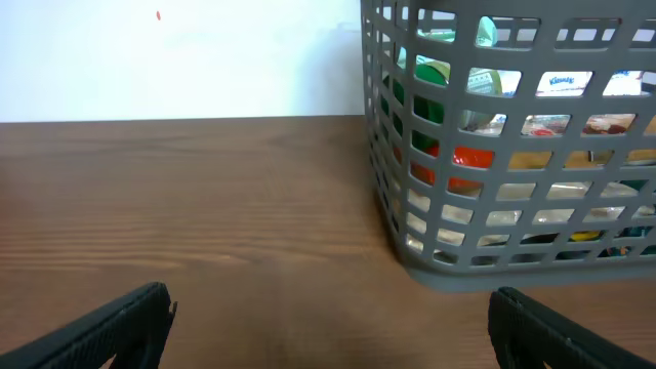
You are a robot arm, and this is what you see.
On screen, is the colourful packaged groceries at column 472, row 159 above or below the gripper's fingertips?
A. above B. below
A

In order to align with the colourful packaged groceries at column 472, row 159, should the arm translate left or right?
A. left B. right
B

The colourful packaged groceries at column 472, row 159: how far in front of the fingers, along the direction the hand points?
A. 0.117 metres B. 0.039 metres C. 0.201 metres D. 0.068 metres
A

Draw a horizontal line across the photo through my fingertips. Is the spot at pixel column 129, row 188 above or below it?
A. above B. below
A

